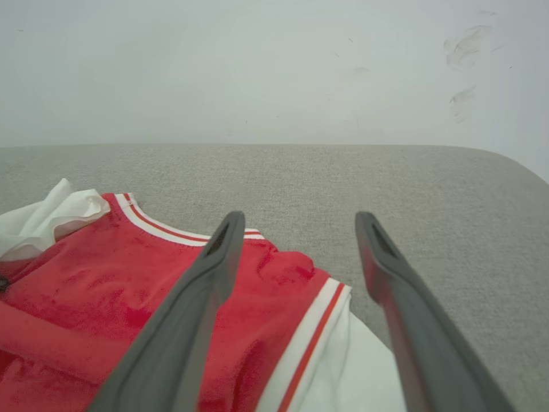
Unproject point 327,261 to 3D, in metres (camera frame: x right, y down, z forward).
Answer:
(0.042, 0.043, 0.215)

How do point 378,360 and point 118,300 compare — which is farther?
point 118,300

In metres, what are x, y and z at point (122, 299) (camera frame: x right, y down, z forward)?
(-0.096, 0.059, 0.182)

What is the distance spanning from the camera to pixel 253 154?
384 millimetres

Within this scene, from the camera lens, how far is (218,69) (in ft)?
1.774

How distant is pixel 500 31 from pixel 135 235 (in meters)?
0.657

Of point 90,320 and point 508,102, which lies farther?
point 508,102

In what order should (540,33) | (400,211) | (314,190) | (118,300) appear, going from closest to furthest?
(118,300) → (400,211) → (314,190) → (540,33)

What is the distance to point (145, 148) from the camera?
0.423 metres

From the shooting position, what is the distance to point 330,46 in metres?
0.498

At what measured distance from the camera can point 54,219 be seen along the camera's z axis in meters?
0.226

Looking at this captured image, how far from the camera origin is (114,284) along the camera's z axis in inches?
7.59

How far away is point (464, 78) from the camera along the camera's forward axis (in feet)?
1.646

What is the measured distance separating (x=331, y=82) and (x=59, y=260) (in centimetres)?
50.8

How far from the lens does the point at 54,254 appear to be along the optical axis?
203 mm

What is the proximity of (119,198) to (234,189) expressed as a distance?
0.363ft

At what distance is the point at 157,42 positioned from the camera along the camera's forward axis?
52.3 centimetres

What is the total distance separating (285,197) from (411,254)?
0.129 metres

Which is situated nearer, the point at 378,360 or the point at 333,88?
the point at 378,360

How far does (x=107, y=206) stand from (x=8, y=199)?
14.7 cm

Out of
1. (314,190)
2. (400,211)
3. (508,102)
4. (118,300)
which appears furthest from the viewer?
(508,102)

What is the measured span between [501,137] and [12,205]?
82.7 cm

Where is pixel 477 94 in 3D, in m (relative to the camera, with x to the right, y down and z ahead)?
(0.408, -0.224, 0.516)
